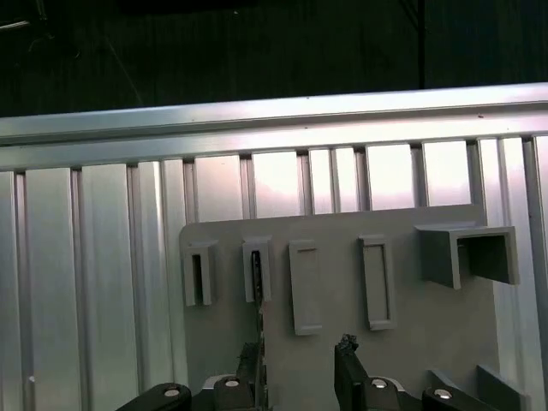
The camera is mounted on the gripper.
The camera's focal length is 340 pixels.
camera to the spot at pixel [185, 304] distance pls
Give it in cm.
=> About 22.6 centimetres.
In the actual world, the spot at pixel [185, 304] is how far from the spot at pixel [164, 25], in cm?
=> About 107.3 centimetres.
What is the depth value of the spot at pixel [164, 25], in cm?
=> About 104.4 centimetres.
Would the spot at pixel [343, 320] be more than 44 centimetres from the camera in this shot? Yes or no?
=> No.
